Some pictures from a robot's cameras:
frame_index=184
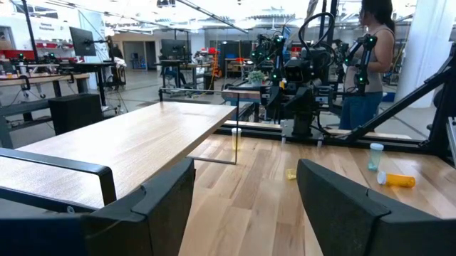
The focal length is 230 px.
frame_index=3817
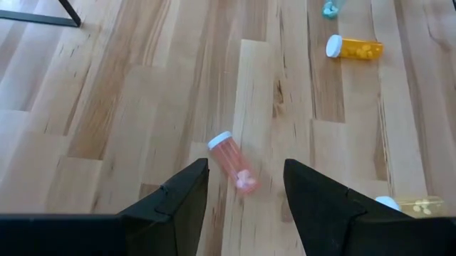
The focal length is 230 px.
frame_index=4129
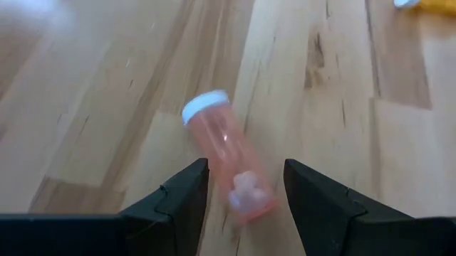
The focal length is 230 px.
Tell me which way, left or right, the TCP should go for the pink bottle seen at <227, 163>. left
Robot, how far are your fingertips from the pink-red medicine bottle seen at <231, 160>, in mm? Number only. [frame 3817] 137
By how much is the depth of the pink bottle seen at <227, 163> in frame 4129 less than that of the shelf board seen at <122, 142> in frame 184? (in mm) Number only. 160
